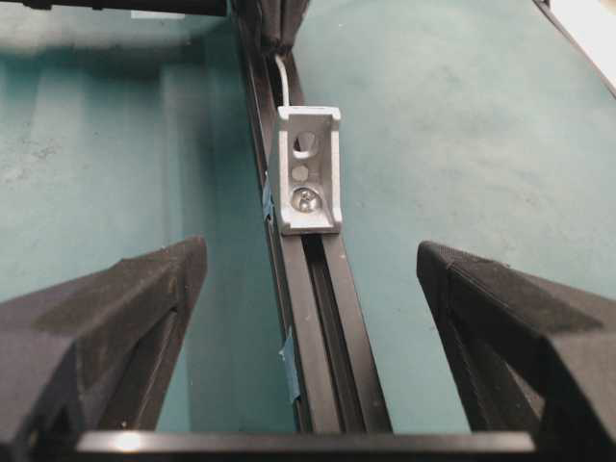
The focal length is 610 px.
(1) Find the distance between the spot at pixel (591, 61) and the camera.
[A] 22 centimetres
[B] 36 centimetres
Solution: [B] 36 centimetres
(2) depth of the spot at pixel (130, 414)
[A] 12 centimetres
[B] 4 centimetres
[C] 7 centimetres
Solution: [A] 12 centimetres
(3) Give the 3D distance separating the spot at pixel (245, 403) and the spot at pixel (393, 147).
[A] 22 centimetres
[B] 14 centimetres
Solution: [B] 14 centimetres
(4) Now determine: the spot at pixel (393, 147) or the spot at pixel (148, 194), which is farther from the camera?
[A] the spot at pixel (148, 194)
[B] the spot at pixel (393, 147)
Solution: [B] the spot at pixel (393, 147)
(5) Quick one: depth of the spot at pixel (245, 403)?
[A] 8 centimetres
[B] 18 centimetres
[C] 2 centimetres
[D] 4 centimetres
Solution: [B] 18 centimetres
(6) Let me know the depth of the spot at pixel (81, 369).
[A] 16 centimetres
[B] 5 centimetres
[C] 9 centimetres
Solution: [C] 9 centimetres
